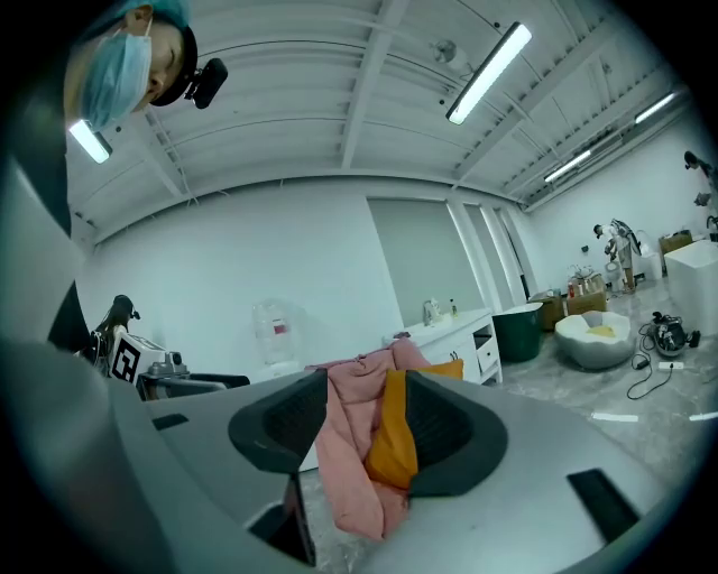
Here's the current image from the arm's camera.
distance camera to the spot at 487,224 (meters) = 2.94
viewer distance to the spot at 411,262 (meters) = 2.11
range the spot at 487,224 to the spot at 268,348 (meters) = 4.16
